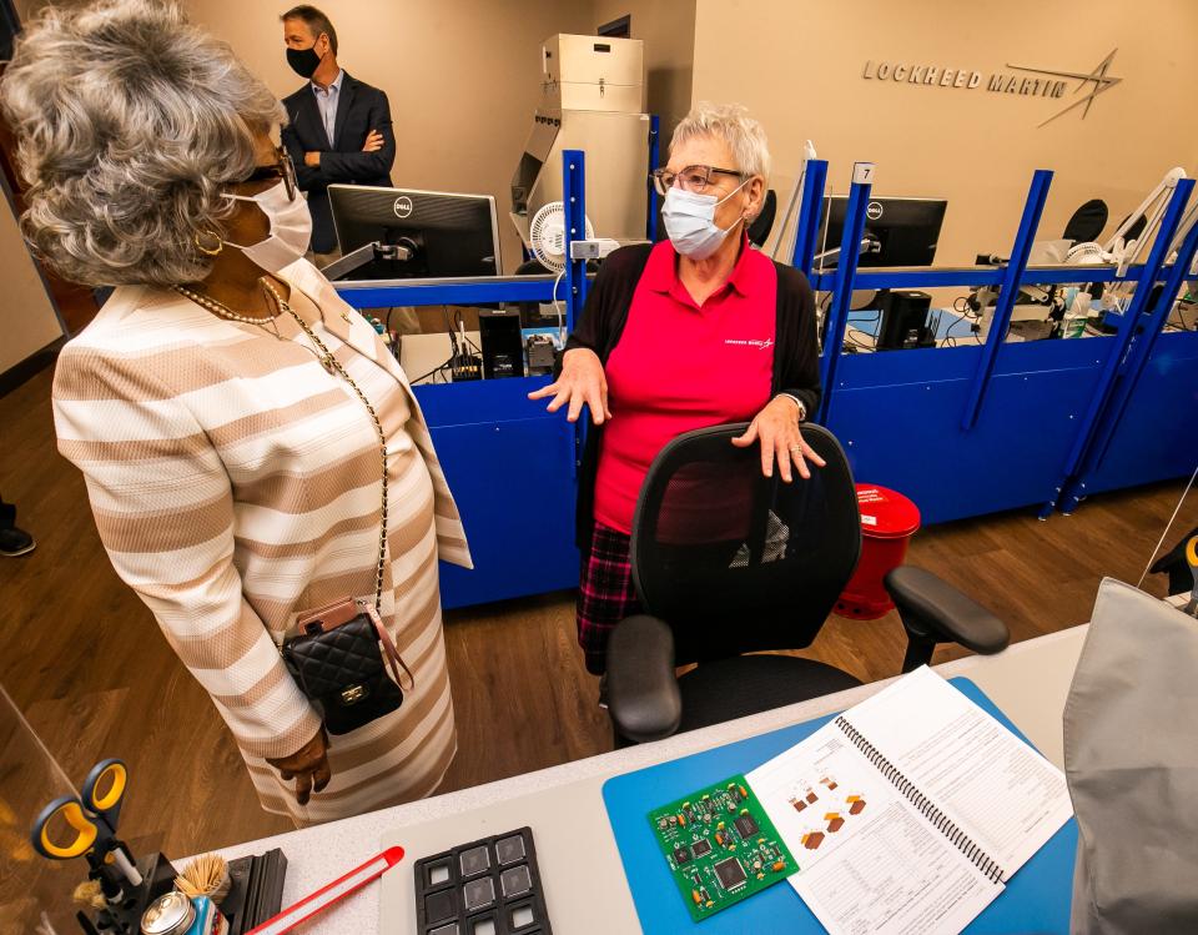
The computer monitor located at column 418, row 231 lies at a distance from the scissors with yellow handles located at column 89, row 823 of about 1.4m.
Judging from the image, the computer monitor located at column 418, row 231 is about 0.4m long.
The width of the white face mask located at column 695, row 221 is 0.2m.
Between the scissors with yellow handles located at column 89, row 823 and the white face mask located at column 695, row 221, the nearer to the camera turns out to be the scissors with yellow handles.
To fit around the scissors with yellow handles located at column 89, row 823, the fingers should spread 0.1m.
